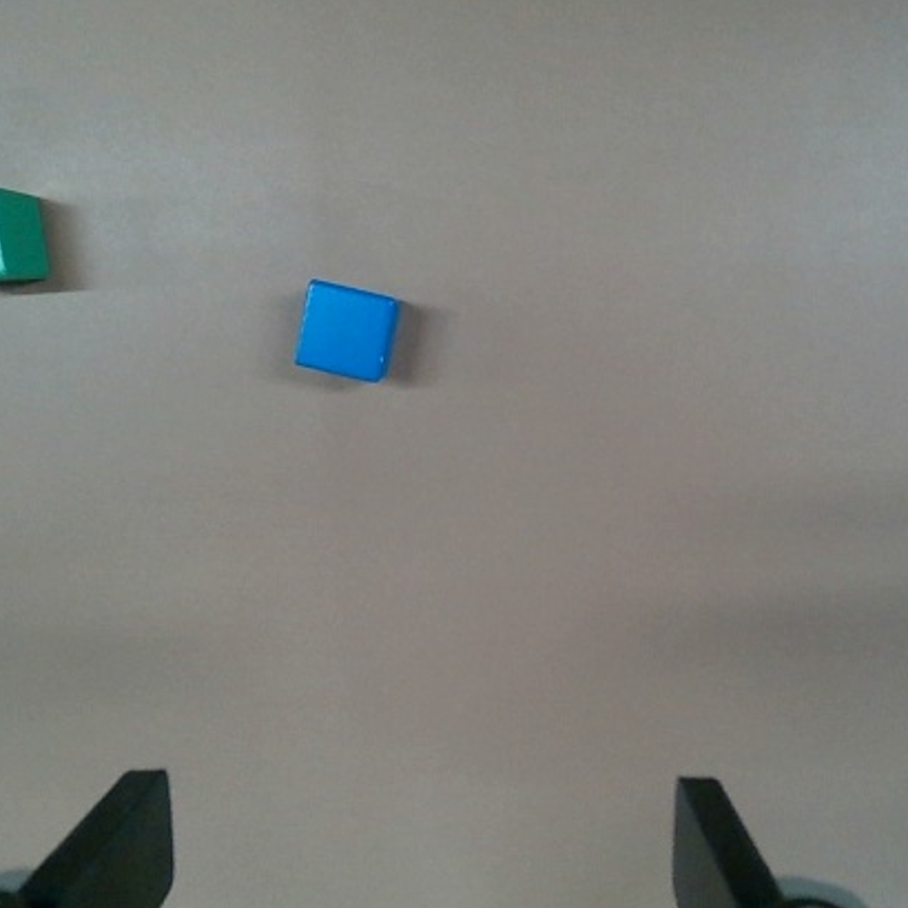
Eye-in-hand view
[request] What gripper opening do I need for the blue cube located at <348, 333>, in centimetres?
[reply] 5.6 centimetres
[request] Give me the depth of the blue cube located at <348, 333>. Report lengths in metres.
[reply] 0.493 metres
